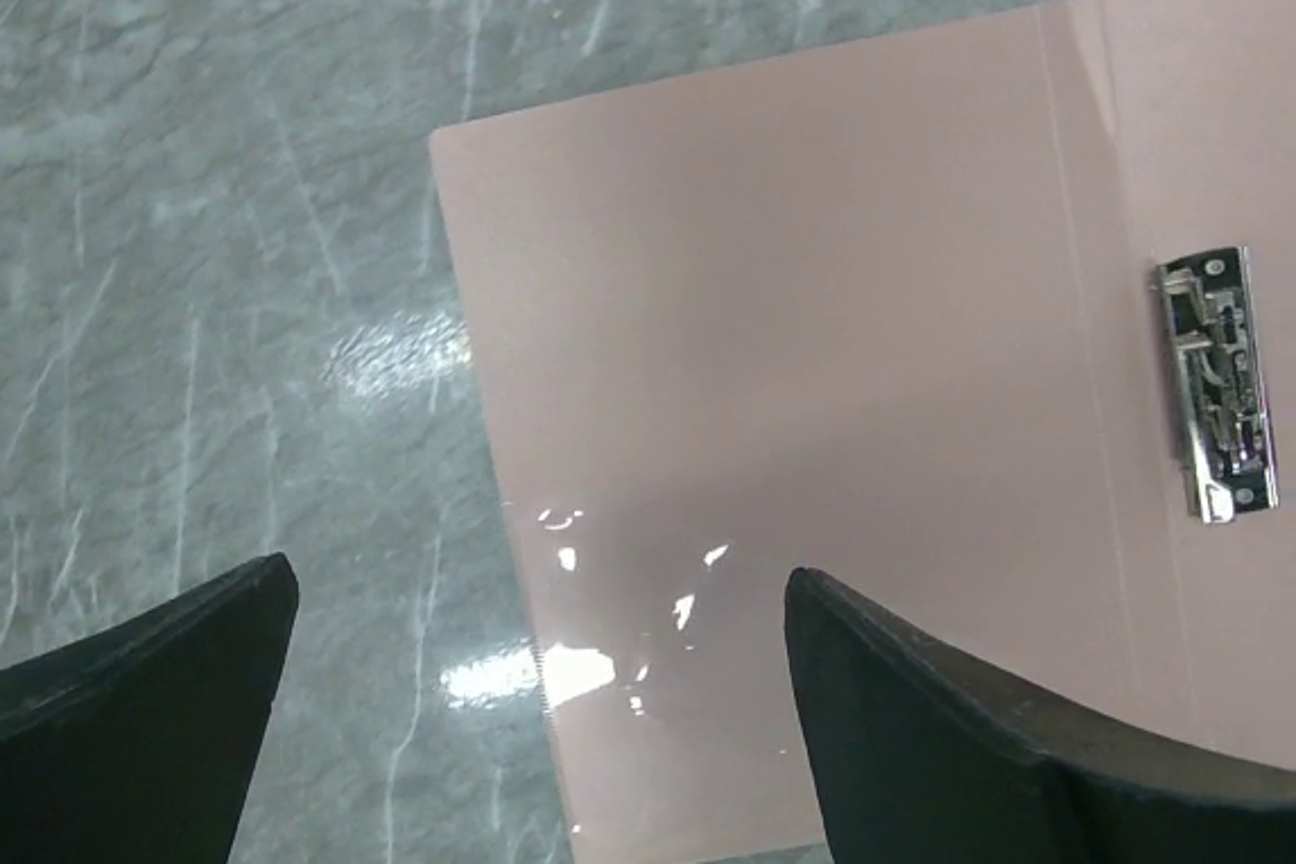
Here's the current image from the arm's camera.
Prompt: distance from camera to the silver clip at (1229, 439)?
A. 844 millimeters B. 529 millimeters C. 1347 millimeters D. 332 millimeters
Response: D. 332 millimeters

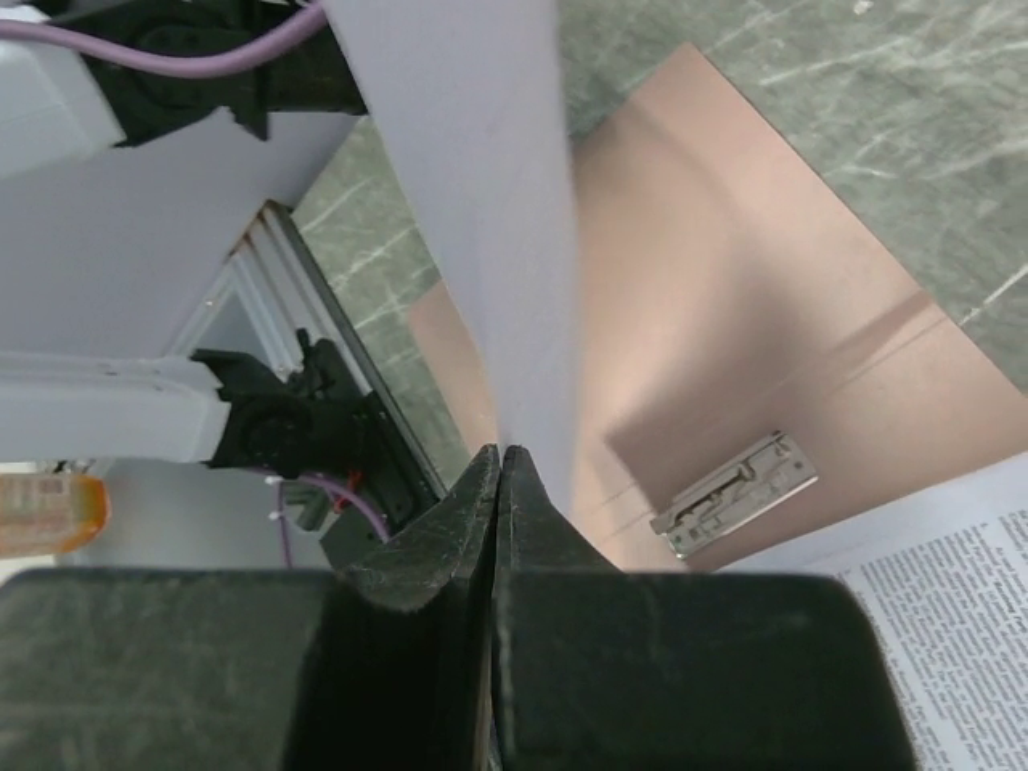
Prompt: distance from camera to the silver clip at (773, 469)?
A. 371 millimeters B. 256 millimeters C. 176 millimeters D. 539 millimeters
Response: A. 371 millimeters

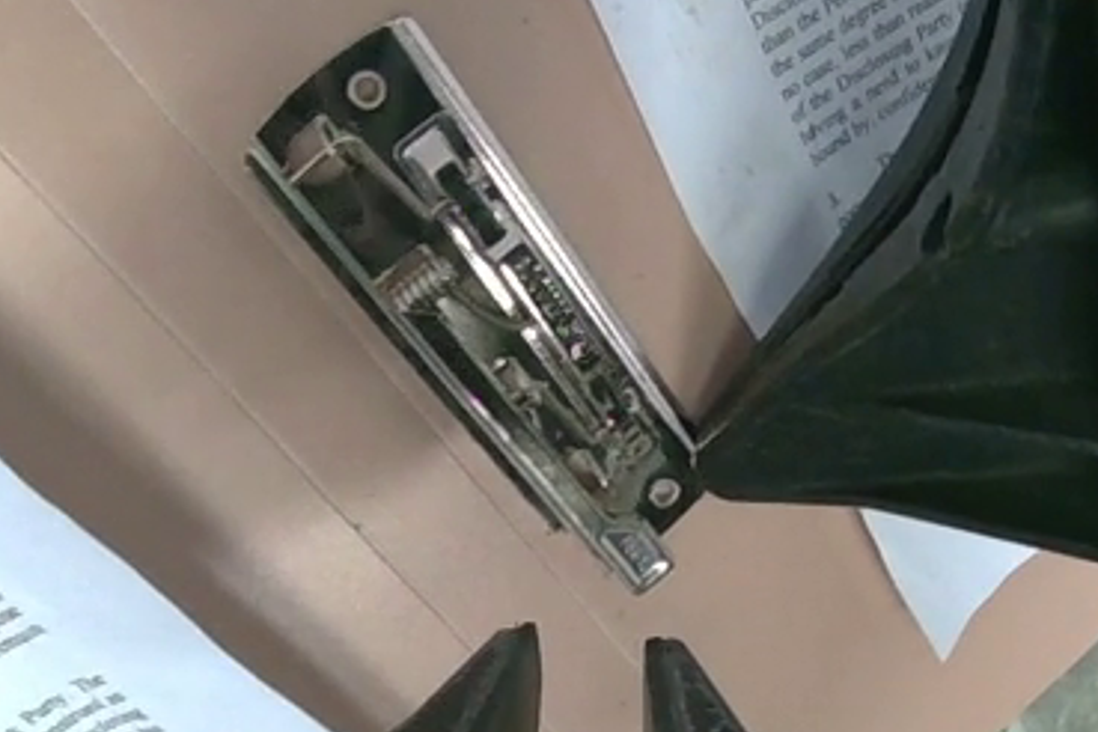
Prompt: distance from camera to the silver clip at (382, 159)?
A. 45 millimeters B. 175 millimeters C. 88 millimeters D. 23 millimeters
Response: B. 175 millimeters

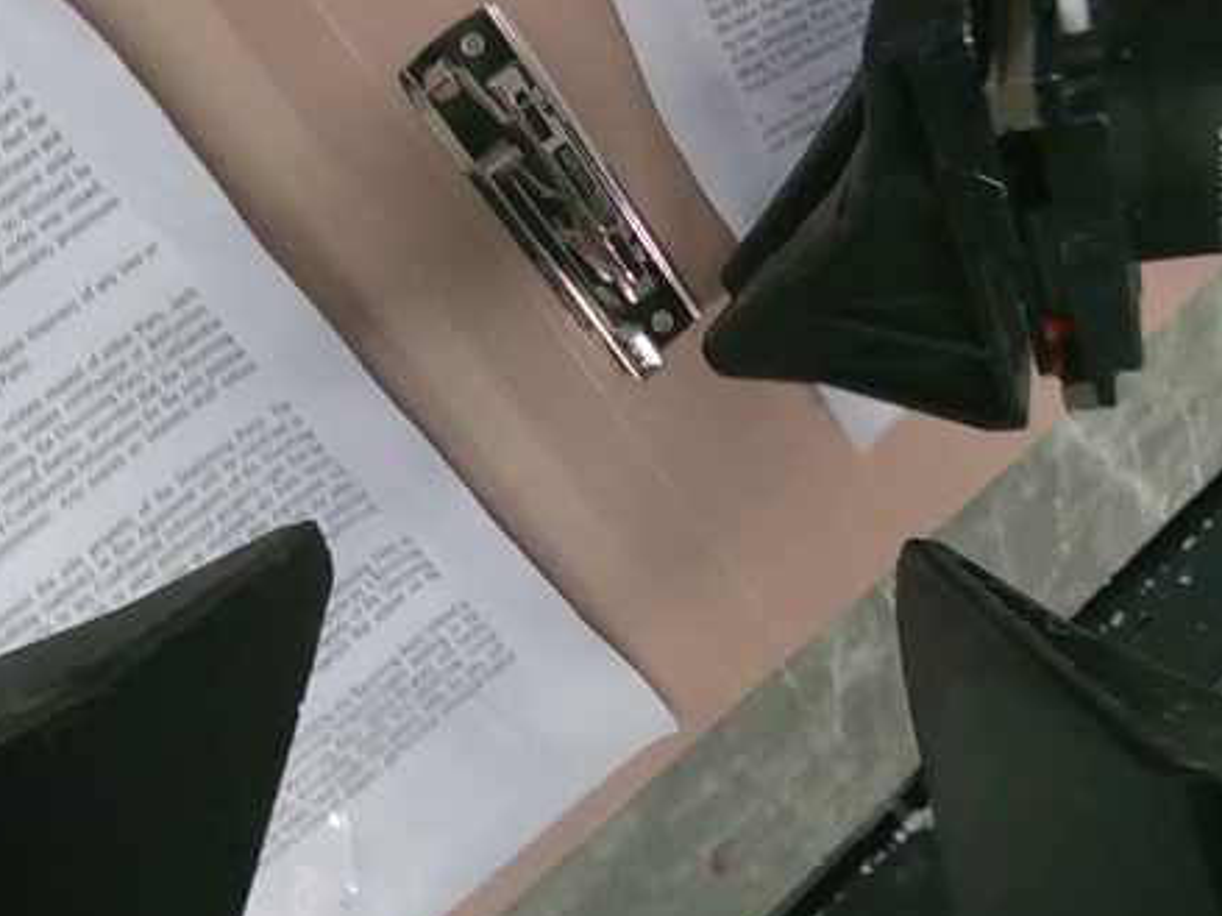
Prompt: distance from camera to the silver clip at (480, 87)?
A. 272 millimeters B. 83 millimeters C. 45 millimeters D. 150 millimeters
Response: A. 272 millimeters

